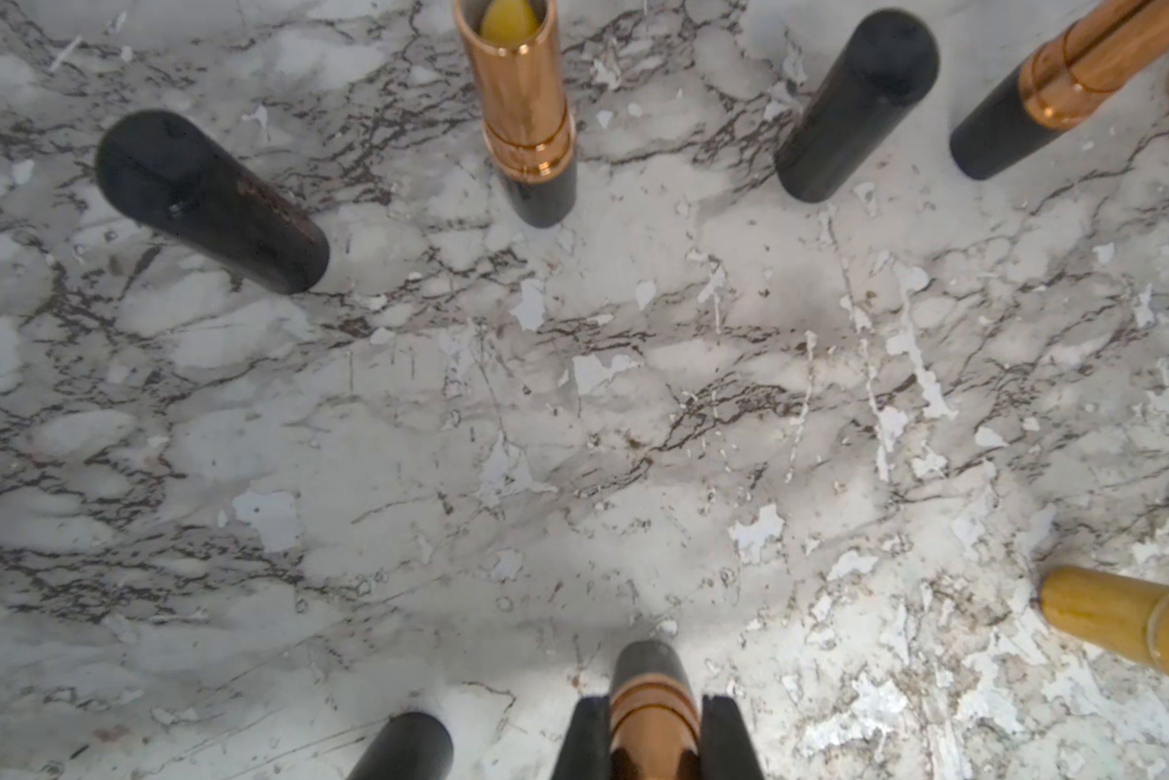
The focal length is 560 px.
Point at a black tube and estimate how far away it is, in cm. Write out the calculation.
Location: (170, 178)
Opposite edges: (191, 247), (236, 160)
Apparent span = sqrt((236 - 191)^2 + (247 - 160)^2) = 98 px
Real span ≈ 1.8 cm
Distance = focal length * real span / apparent span = 560 * 1.8 / 98 = 10.3 cm
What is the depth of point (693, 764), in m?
0.077
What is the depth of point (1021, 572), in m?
0.158
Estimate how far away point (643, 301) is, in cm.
15.2
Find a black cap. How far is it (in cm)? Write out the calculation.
Location: (888, 63)
Opposite edges: (821, 85), (891, 130)
Apparent span = sqrt((891 - 821)^2 + (130 - 85)^2) = 83 px
Real span ≈ 1.8 cm
Distance = focal length * real span / apparent span = 560 * 1.8 / 83 = 12.1 cm
